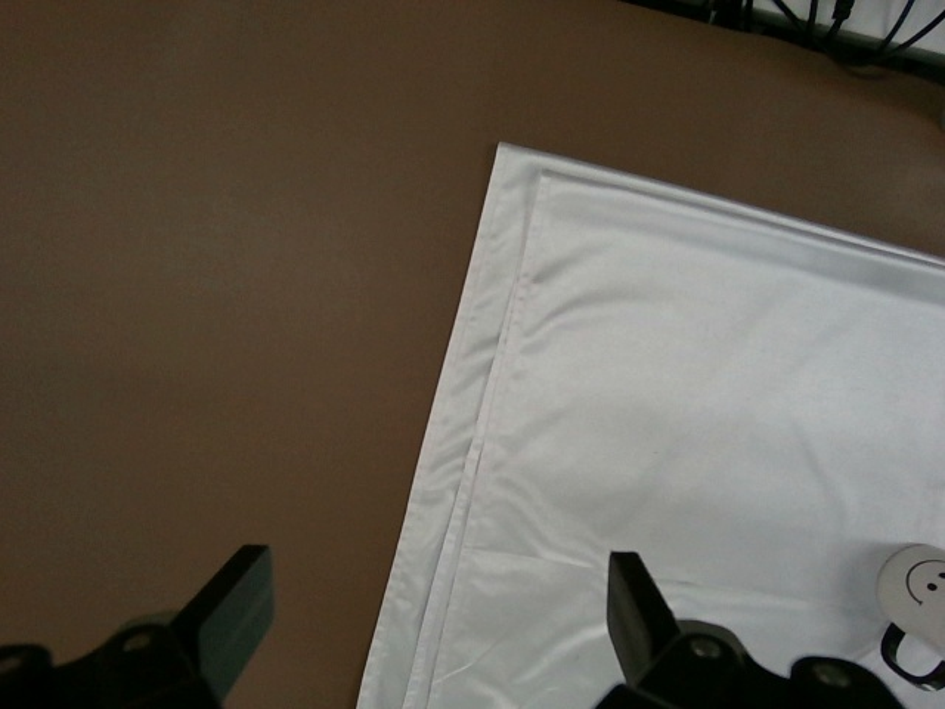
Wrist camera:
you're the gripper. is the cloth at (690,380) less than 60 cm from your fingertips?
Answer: Yes.
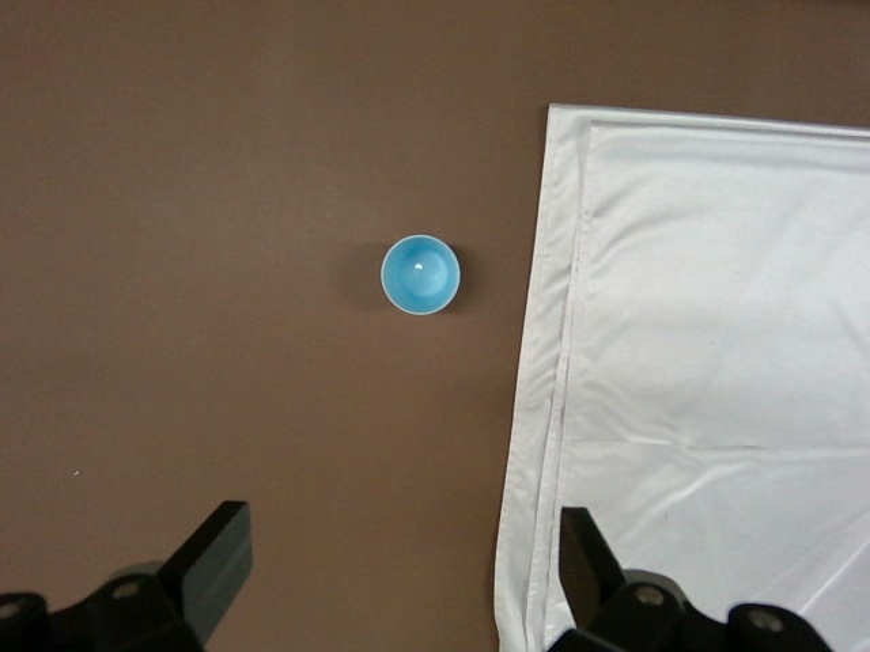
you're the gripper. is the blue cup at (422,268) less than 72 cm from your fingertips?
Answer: Yes.
